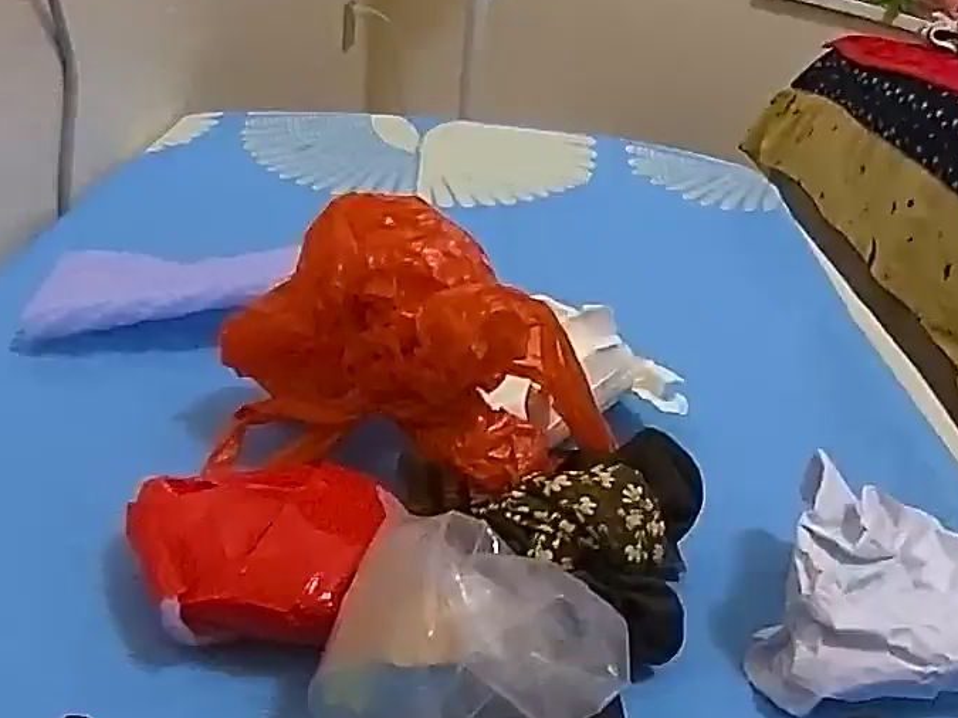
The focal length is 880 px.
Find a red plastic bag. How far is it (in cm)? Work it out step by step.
Pixel: (389, 315)
Edge pixels: (410, 442), (426, 203)
Apparent size = √((426 - 410)² + (442 - 203)²) = 240 px
Real size ≈ 7.7 cm
Depth = focal length × real size / apparent size = 880 × 7.7 / 240 = 28.2 cm
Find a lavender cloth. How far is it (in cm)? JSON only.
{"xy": [98, 290], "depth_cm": 35.9}
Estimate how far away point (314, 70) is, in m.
1.136
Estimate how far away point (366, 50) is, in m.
1.521
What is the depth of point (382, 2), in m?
1.499
